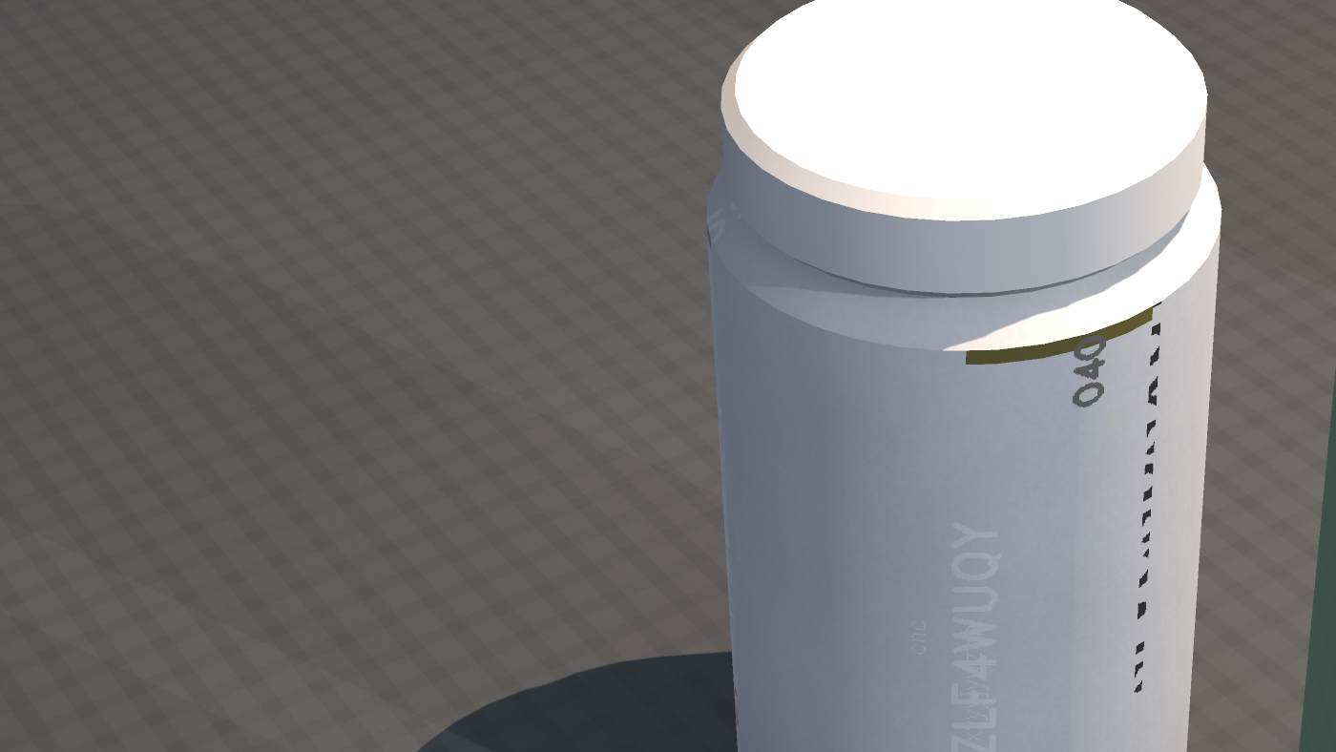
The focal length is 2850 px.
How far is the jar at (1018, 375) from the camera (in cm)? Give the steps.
Real span ≈ 6.8 cm
Endpoints: (716, 375), (1210, 375)
Span in pixels = 1210 - 716 = 494 px
Distance from the camera = focal length × real span / span in pixels = 2850 × 6.8 / 494 = 39.2 cm
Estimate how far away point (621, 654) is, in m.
0.489
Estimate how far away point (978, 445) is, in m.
0.376
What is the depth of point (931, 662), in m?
0.399
